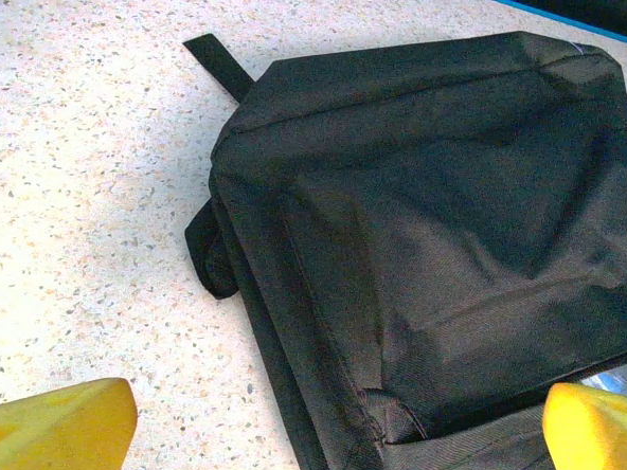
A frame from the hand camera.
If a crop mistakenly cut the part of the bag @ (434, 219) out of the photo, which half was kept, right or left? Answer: left
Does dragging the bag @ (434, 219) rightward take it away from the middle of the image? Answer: yes
